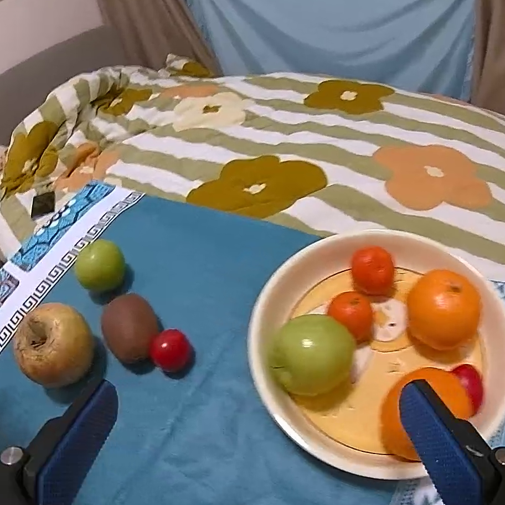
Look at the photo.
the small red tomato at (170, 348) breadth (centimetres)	3.2
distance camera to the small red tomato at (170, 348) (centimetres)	24.5
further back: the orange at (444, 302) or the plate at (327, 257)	plate
